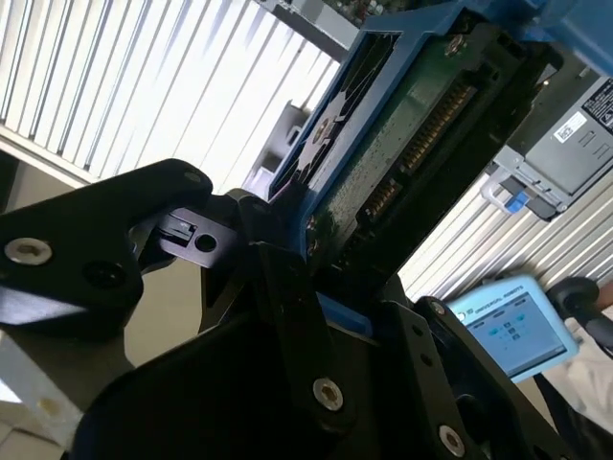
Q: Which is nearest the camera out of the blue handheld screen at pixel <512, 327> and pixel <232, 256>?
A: pixel <232, 256>
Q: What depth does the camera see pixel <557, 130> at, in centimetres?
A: approx. 33.4 centimetres
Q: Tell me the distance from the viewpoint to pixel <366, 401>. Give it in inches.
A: approx. 3.2 inches
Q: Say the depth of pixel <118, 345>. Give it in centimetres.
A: approx. 6.9 centimetres
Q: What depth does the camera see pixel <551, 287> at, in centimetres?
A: approx. 59.9 centimetres
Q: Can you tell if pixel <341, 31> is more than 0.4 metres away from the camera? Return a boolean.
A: false
